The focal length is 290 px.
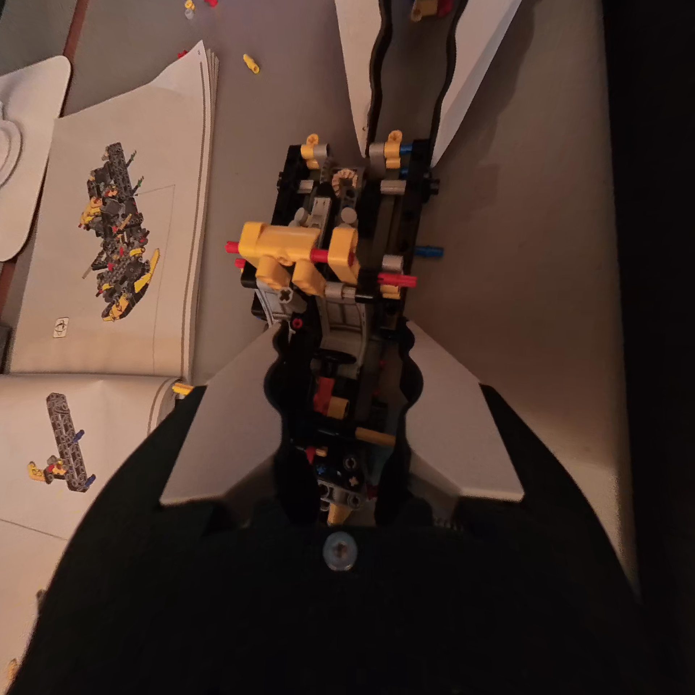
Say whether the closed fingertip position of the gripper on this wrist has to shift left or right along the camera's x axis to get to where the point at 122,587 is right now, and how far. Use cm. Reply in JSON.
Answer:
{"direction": "left", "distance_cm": 3.7}

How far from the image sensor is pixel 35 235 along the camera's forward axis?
0.28m

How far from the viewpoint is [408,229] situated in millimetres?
146

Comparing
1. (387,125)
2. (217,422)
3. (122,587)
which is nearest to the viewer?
(122,587)

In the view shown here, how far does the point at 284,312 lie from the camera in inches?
5.48

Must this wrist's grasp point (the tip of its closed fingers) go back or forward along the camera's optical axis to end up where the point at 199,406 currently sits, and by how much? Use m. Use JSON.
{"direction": "back", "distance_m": 0.069}

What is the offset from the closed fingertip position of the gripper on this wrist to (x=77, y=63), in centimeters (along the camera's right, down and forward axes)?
(-27.7, -27.6, 14.6)

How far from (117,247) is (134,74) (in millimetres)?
173

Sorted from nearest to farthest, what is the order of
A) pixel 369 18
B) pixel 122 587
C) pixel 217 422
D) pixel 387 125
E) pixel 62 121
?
pixel 122 587, pixel 217 422, pixel 369 18, pixel 387 125, pixel 62 121

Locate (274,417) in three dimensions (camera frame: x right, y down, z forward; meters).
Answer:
(-0.020, 0.019, 0.080)

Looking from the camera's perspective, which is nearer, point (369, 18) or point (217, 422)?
point (217, 422)

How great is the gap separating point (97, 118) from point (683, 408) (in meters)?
0.46

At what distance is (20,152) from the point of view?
29.9 centimetres

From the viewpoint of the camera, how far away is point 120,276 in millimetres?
228

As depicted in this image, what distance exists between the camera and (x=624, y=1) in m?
0.14

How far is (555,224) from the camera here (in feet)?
0.48

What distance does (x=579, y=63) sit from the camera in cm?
15.4

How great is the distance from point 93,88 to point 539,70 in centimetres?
38.6

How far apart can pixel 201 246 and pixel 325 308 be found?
13.5 centimetres

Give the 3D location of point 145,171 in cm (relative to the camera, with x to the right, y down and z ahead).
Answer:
(-16.7, -14.5, 24.0)

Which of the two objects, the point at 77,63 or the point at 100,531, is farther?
the point at 77,63

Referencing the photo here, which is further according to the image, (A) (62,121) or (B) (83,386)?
(A) (62,121)

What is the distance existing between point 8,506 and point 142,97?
342mm

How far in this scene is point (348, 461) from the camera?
0.12 metres

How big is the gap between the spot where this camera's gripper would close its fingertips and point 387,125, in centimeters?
13.1

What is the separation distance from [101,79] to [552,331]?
443 mm

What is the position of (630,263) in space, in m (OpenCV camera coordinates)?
(0.125, -0.037, 0.128)
